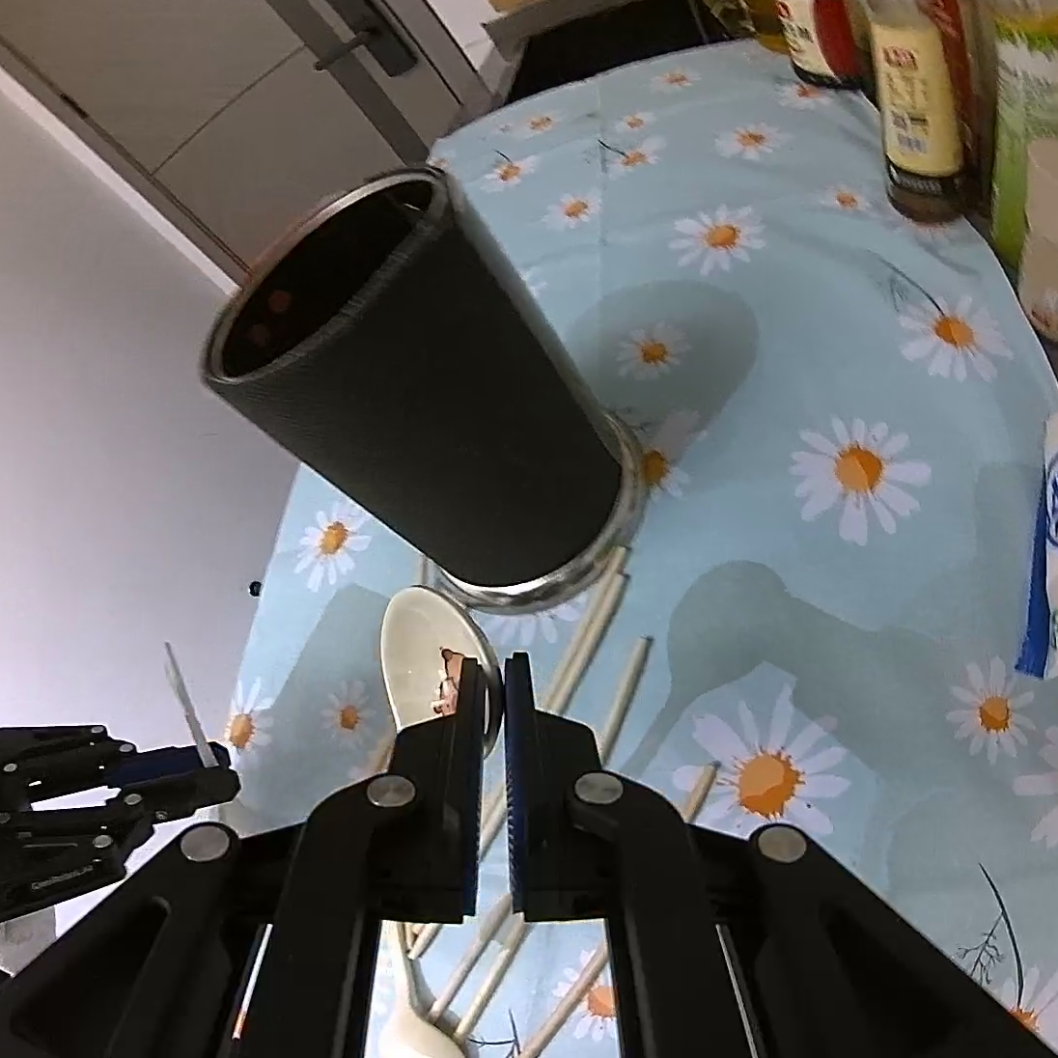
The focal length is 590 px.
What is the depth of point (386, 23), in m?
0.831
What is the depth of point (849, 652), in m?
0.188
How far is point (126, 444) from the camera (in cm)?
128.4
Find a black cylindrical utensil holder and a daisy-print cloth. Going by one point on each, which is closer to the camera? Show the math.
Black cylindrical utensil holder: pixel (385, 344), depth ≈ 15.3 cm
Daisy-print cloth: pixel (830, 378), depth ≈ 23.9 cm
Comparison: 15.3 < 23.9
Closer to the camera: black cylindrical utensil holder
